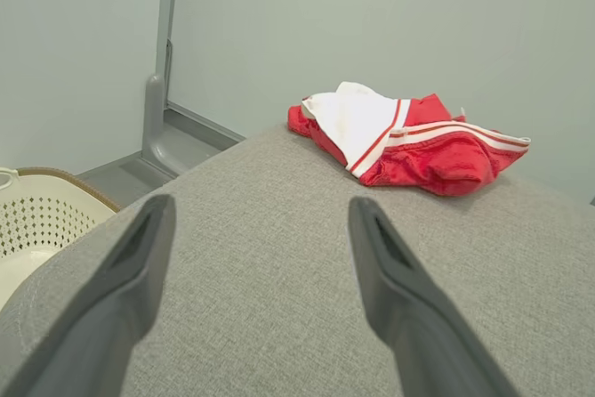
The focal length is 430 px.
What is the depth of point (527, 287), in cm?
31.0
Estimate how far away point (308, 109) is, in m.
0.45
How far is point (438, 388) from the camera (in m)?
0.06
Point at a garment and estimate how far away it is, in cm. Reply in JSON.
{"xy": [396, 140], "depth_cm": 39.1}
